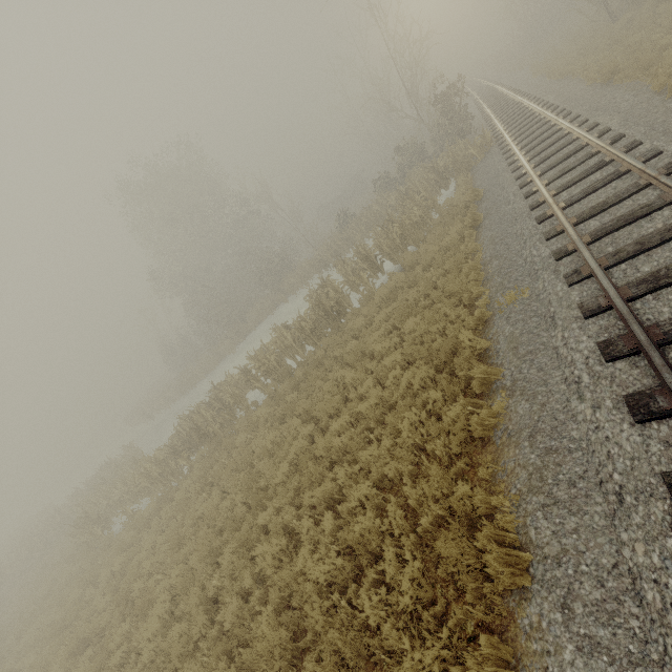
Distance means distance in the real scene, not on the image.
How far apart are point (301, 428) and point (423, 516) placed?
5.59 metres

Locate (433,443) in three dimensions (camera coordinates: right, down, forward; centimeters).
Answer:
(179, 198, 618)

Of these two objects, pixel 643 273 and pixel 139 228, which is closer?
pixel 643 273

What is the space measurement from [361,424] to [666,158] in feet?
28.2

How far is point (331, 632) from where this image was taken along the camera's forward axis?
453cm

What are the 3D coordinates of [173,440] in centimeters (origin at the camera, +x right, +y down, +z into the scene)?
(-823, 530, 1705)

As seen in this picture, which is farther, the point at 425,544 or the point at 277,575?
the point at 277,575

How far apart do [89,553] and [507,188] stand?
2447 centimetres

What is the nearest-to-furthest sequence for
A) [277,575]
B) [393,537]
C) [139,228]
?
[393,537] < [277,575] < [139,228]

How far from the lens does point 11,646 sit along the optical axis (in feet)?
50.7

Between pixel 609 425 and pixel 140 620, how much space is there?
11.8 m

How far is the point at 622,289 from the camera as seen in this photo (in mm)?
5223

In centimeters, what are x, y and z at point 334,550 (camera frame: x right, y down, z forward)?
(-3, 407, 636)

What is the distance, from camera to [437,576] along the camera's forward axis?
191 inches

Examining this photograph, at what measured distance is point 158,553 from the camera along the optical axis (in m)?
11.2

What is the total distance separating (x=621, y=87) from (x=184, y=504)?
21.5m

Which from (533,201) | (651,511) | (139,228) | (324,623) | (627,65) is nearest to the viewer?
(651,511)

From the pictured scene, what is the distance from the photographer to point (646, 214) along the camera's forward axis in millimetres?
6035

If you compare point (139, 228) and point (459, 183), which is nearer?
point (459, 183)

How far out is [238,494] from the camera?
1000 centimetres

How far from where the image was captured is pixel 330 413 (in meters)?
10.0
